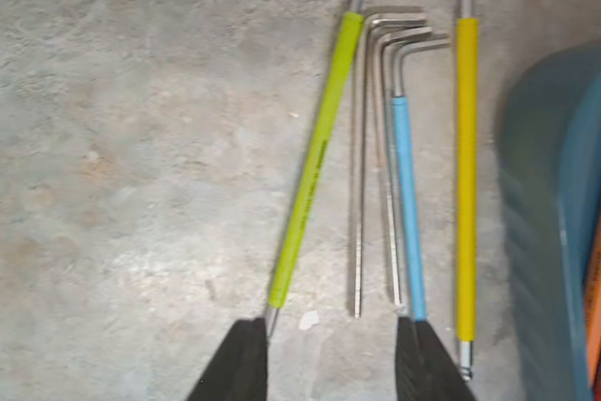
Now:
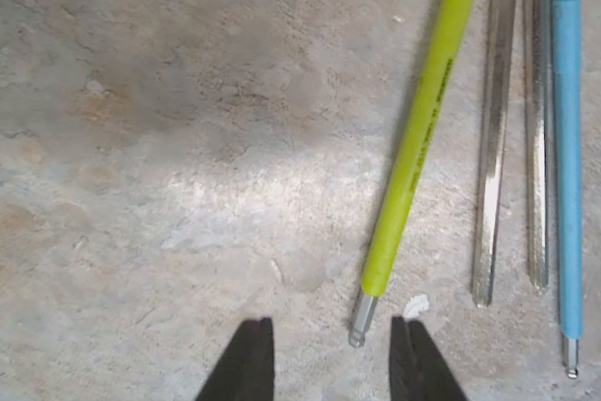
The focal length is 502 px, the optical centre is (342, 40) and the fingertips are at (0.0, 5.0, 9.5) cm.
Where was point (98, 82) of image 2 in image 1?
[95, 152]
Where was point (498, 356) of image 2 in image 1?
[370, 362]
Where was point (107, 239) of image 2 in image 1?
[89, 263]
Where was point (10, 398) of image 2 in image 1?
[3, 390]
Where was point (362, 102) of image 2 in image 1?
[270, 169]
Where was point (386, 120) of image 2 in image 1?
[286, 181]
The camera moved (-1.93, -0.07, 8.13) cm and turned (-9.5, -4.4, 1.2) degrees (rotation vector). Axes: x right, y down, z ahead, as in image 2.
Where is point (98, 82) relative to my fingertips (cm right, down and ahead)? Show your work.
Same point in image 1: (95, 152)
Lens distortion: small
Corrected for the turn = (95, 152) rotated by (9.5, 4.4, -1.2) degrees = (148, 69)
Shift in x = 148 - 98 = 50 px
Pixels from centre = 148 - 342 = -194 px
Depth = (focal length · move right - pixels from centre · move ahead) / shift = (502 · (-1.93) - (-194) · 8.13) / 50 = (-968.86 - (-1577.22)) / 50 = 608.36 / 50 = 12.2 cm
Right of the camera = (x - centre x) · depth / focal length = (98 - 342) · 12.2 / 502 = -5.9 cm
Down from the camera = (y - centre y) · depth / focal length = (82 - 40) · 12.2 / 502 = 1.0 cm
From the fingertips = (right, down, depth) - fingertips = (-5.9, 1.0, 12.2) - (0.0, 5.0, 9.5) = (-5.9, -4.0, 2.7) cm
Would closing now pinch that exact spot? no
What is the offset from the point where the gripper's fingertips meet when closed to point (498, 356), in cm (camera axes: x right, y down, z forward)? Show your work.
Same point in image 1: (370, 362)
Lens distortion: small, but non-square pixels can throw off triangulation
Estimated depth ≈ 16.6 cm
Right of the camera ≈ 5.2 cm
Down from the camera ≈ 9.8 cm
From the fingertips = (right, down, depth) - fingertips = (5.2, 9.8, 16.6) - (0.0, 5.0, 9.5) = (5.2, 4.8, 7.1) cm
Would closing now pinch that exact spot? no
